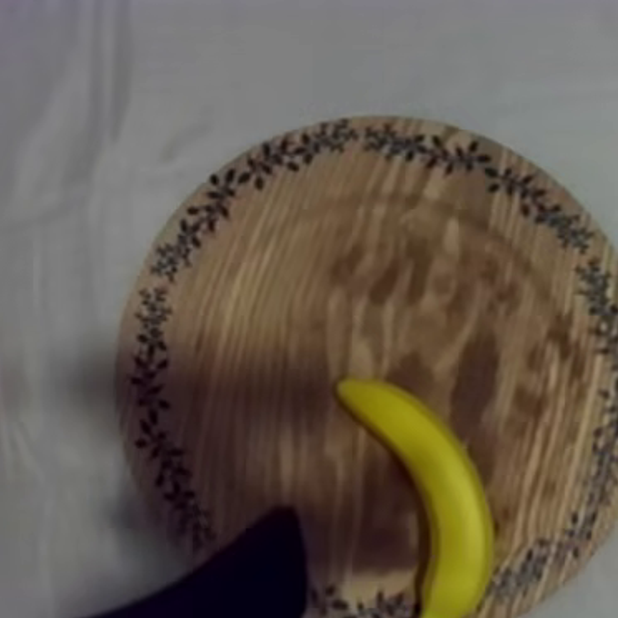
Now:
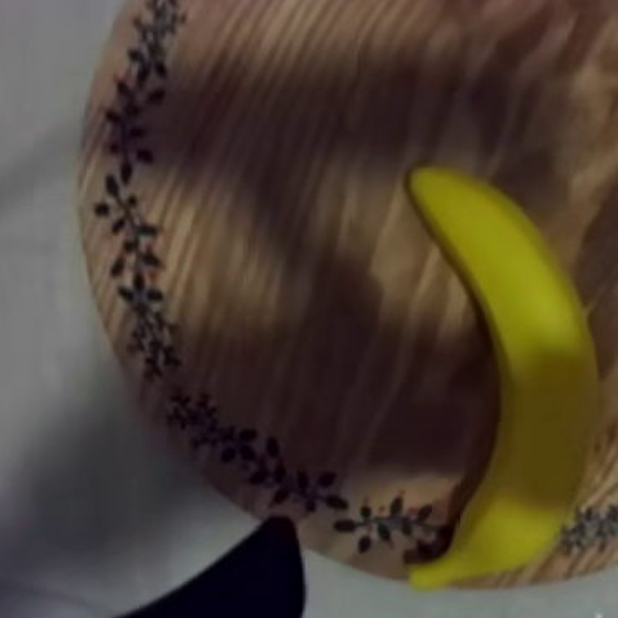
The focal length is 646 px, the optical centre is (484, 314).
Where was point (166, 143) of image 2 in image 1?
[177, 394]
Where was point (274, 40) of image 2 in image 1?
[233, 318]
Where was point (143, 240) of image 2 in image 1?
[174, 459]
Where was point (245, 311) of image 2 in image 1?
[250, 493]
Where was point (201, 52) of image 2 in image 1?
[187, 330]
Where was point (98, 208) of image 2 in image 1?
[138, 443]
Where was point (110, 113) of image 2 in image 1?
[134, 379]
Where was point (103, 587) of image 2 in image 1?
out of view
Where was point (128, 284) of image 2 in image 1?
[169, 490]
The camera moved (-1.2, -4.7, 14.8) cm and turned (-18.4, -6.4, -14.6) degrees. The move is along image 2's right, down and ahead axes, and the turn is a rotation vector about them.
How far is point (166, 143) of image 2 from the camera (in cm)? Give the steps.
In image 1: (177, 394)
Lens distortion: too large to triangulate
Depth ≈ 24.0 cm
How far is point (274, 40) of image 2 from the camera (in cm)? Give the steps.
In image 1: (233, 318)
Lens distortion: too large to triangulate
Depth ≈ 23.7 cm
